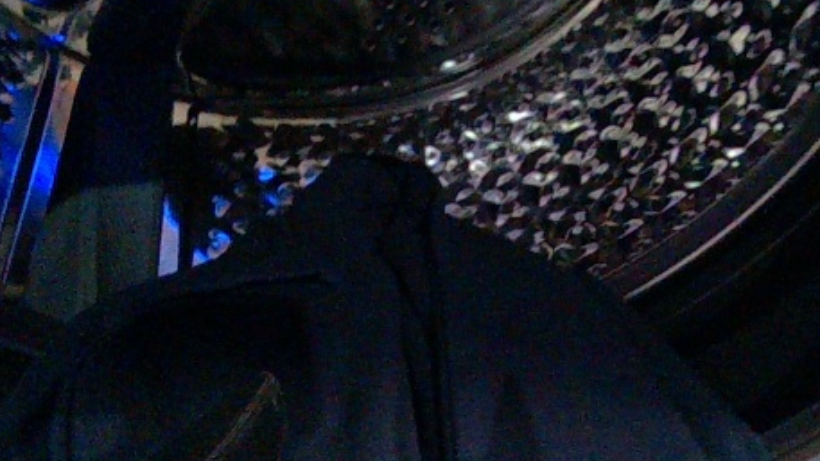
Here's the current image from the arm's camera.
Prompt: How far away from the viewer does the drum near (646, 85) sit? Report lengths in millimeters.
Response: about 487 millimetres

Prompt: lateral offset of the drum near (646, 85) from the gripper fingers? Report lengths in millimeters.
Response: right 89 millimetres

